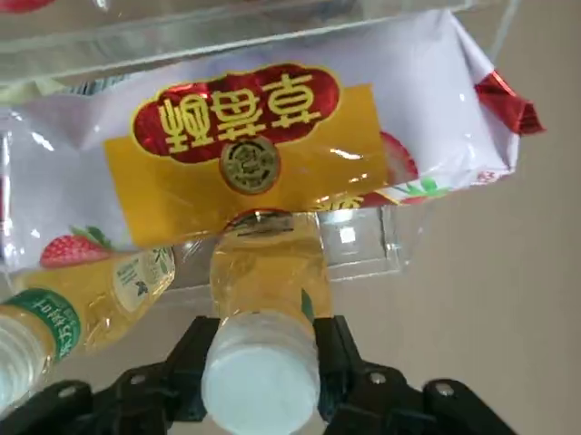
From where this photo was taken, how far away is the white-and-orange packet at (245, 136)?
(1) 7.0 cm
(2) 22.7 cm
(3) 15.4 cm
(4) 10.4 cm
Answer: 4
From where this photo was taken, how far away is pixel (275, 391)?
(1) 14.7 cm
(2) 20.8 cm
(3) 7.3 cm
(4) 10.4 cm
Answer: 4
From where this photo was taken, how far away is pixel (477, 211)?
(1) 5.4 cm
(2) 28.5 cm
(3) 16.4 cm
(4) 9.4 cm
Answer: 2
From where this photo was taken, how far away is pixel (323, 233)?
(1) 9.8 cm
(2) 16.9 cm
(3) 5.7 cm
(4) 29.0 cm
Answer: 4
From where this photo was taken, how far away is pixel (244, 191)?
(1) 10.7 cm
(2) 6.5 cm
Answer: 1
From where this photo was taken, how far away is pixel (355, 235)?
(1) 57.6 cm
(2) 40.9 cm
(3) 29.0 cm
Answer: 3
